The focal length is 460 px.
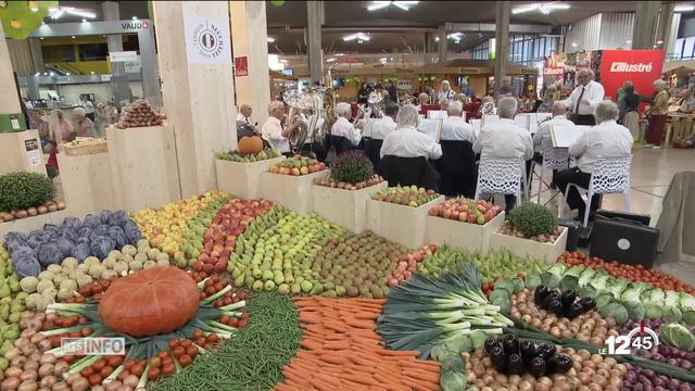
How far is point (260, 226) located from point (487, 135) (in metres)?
2.64

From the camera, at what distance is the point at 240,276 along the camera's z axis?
3.12 metres

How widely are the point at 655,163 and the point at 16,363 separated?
34.7ft

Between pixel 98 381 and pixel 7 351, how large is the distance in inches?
21.7

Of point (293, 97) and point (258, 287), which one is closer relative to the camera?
point (258, 287)

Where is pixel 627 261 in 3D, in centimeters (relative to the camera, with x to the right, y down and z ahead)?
(222, 52, 364)

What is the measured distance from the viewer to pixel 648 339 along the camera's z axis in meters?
2.24

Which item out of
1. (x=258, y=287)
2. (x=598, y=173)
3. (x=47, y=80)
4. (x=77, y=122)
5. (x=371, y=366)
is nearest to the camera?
(x=371, y=366)

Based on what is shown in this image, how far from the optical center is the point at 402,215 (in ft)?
12.6

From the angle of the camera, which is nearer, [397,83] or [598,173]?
[598,173]

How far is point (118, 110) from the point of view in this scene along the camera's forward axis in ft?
38.1

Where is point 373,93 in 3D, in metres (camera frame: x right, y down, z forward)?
(0.48, -1.90, 8.56)

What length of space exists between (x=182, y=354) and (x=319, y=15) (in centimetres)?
1452

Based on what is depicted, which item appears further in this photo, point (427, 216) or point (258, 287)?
point (427, 216)

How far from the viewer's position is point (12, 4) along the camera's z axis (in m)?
2.09

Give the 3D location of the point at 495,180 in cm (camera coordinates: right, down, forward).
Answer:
(159, -16, 491)

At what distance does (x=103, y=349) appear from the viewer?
2.36 m

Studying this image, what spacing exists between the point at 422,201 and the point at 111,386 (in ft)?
8.41

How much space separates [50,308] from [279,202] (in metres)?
2.14

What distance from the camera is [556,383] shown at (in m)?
1.96

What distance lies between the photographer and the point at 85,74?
45.8 feet

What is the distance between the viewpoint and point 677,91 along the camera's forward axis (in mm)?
14758

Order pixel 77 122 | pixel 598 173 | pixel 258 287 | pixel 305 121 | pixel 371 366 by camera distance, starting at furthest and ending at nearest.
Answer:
1. pixel 77 122
2. pixel 305 121
3. pixel 598 173
4. pixel 258 287
5. pixel 371 366
